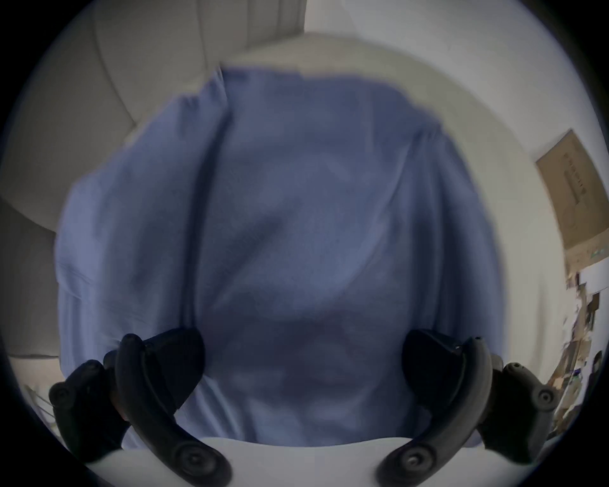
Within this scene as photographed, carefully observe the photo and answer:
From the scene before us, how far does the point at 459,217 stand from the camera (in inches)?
4.58

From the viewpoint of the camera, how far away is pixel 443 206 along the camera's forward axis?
0.12 metres

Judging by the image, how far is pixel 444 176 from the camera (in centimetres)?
13.2
